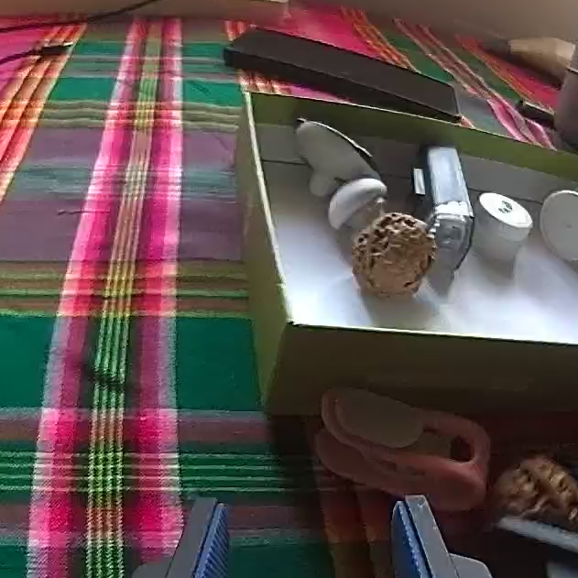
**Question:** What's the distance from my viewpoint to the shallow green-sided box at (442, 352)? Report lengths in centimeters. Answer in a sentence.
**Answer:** The range from the camera to the shallow green-sided box at (442, 352) is 14.5 centimeters.

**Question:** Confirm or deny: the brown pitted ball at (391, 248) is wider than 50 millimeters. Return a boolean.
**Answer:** false

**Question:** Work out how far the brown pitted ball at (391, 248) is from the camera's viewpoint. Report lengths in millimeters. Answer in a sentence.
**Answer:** The brown pitted ball at (391, 248) sits 182 millimeters from the camera.

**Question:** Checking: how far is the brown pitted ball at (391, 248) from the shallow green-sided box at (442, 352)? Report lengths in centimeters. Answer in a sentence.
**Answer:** The brown pitted ball at (391, 248) and the shallow green-sided box at (442, 352) are 5.2 centimeters apart.

